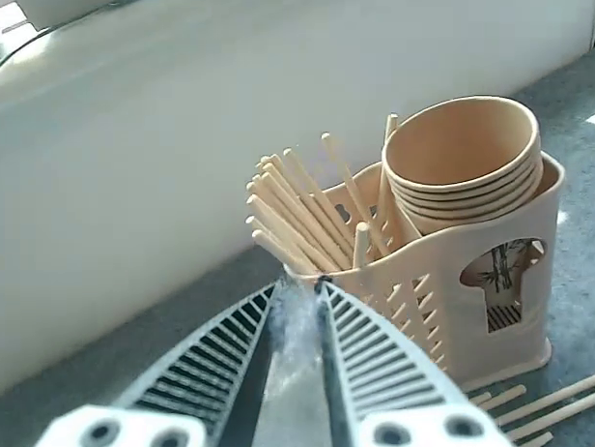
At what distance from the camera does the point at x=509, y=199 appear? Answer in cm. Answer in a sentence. It's 20.3 cm away.
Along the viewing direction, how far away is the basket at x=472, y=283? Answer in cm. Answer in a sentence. It's 24.6 cm away.
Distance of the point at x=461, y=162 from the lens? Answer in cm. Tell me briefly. 26.1 cm from the camera.
